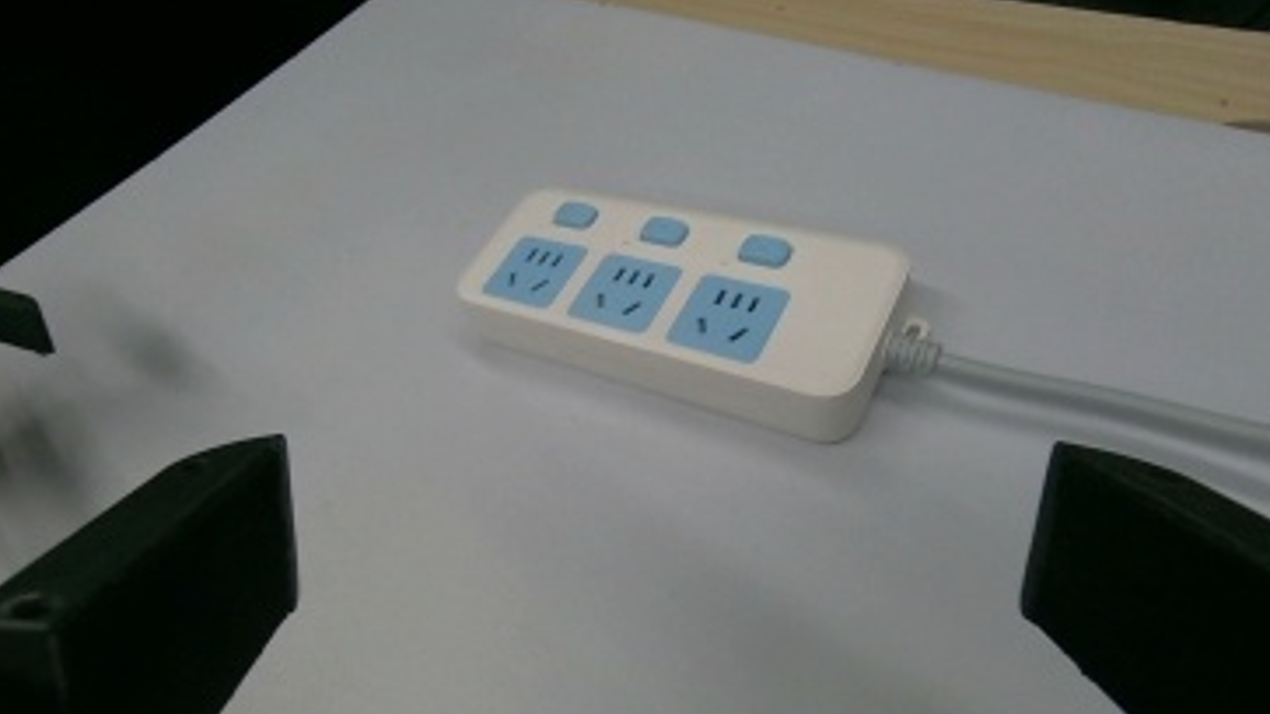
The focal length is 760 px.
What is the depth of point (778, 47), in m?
0.40
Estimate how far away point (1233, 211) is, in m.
0.27
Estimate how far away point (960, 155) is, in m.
0.32
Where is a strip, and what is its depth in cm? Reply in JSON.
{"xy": [687, 309], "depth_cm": 27.2}
